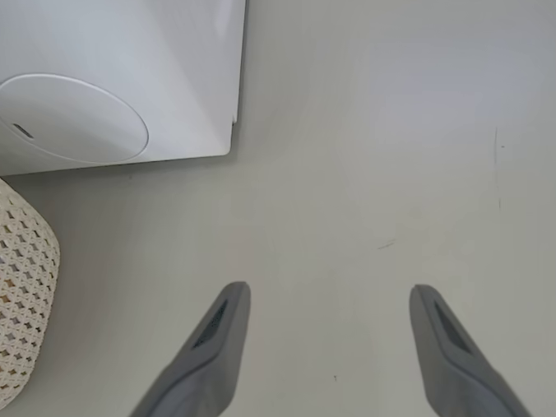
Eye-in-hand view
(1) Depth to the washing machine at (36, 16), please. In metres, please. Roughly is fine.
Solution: ~0.24m.
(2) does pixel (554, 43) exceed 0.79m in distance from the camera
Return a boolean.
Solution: False
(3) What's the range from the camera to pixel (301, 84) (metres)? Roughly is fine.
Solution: ~0.40m.
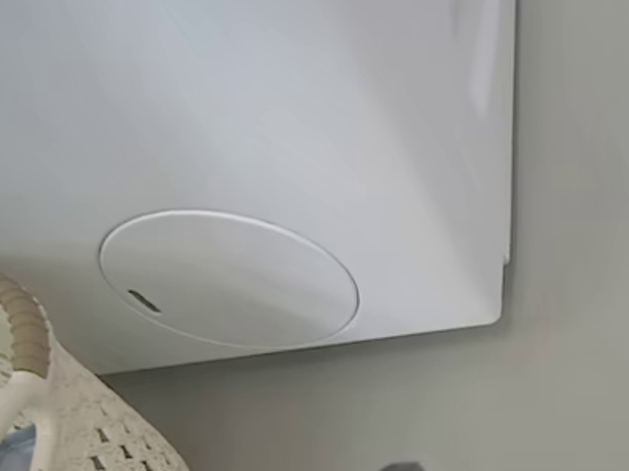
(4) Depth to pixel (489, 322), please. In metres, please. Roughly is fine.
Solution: ~0.36m.
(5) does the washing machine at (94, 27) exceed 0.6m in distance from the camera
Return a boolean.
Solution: False
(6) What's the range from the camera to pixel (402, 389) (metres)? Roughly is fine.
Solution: ~0.39m.
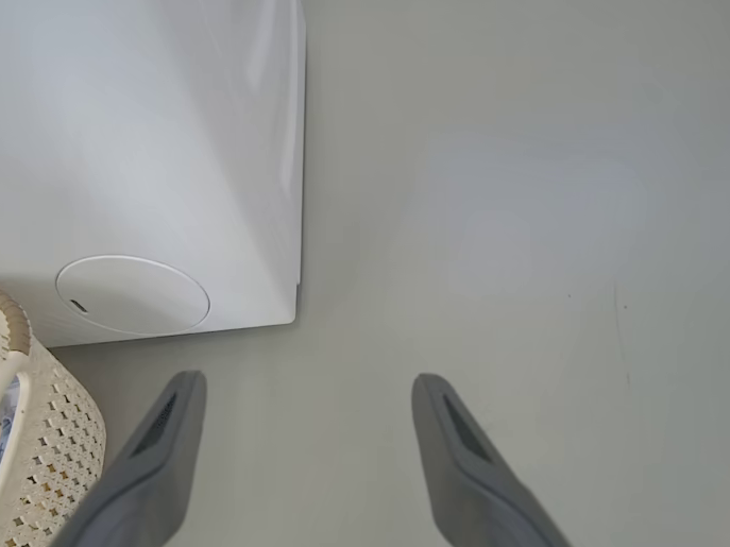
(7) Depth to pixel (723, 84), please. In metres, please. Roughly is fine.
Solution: ~0.49m.
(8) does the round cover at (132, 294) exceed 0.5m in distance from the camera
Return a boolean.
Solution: False
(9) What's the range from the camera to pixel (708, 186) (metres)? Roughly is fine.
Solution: ~0.44m.
